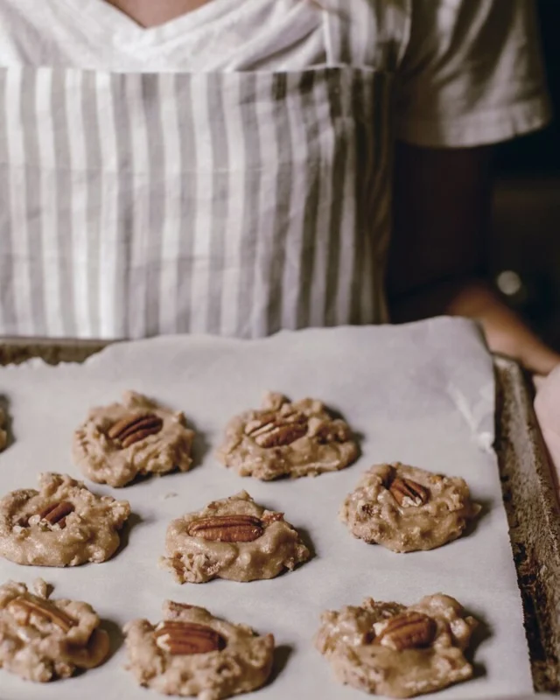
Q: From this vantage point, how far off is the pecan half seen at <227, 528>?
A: 22.6 in
